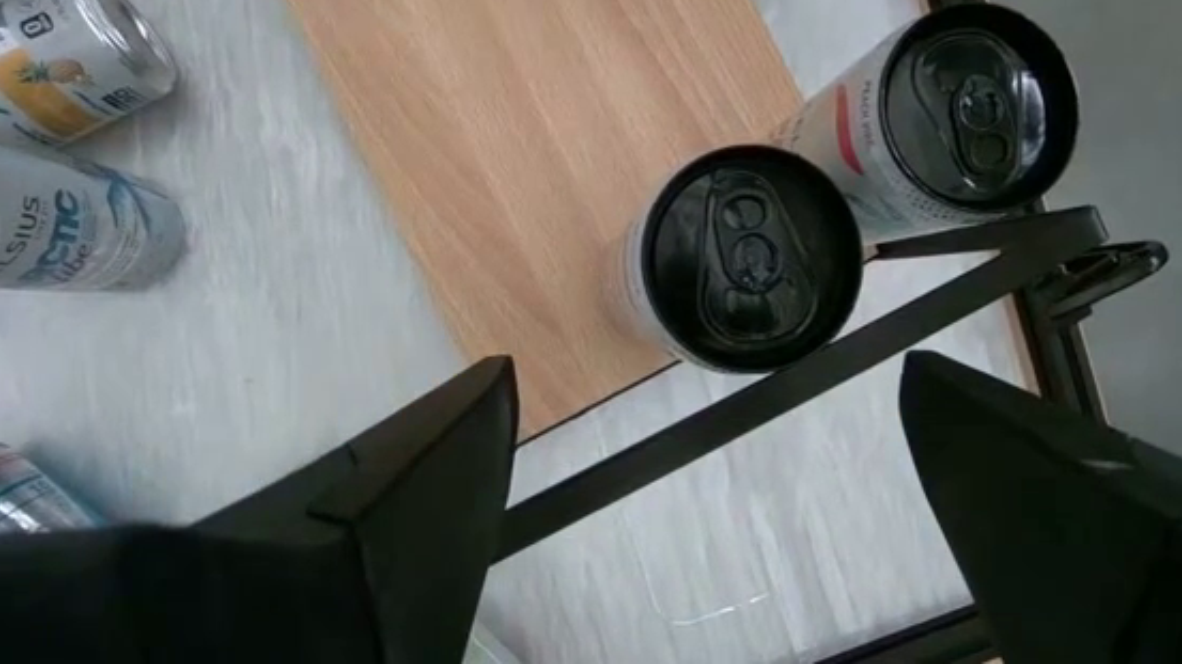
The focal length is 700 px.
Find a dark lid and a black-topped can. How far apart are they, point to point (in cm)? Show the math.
Dark lid: pixel (980, 97), depth ~ 17.4 cm
Black-topped can: pixel (738, 267), depth ~ 16.4 cm
Difference across the image ~ 7.6 cm
Depth difference = 17.4 - 16.4 = 1.0 cm
Total distance = sqrt(difference across the image**2 + depth difference**2) = sqrt(7.6**2 + 1.0**2) = 7.7 cm
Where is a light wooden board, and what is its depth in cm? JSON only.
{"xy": [539, 35], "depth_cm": 31.7}
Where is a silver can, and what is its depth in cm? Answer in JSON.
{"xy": [69, 65], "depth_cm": 28.2}
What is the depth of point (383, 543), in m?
0.063
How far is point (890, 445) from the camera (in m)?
0.373
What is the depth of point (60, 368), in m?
0.327
